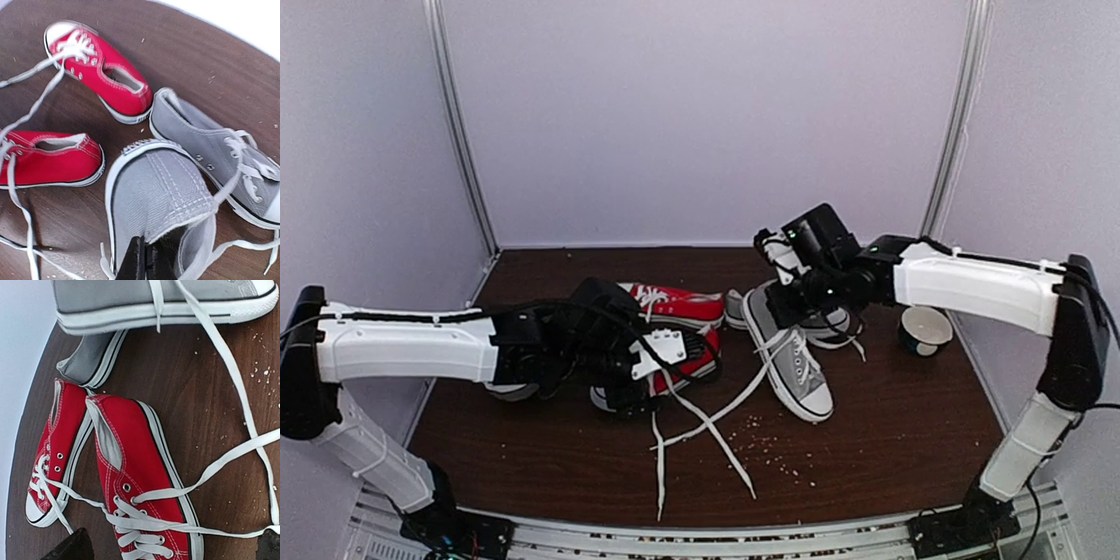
| end effector lateral offset to the red sneaker at pixel x=141, y=482 | left: 3.4 cm |
| the red sneaker at pixel x=141, y=482 forward offset from the gripper tips along the gripper's axis | 11.3 cm |
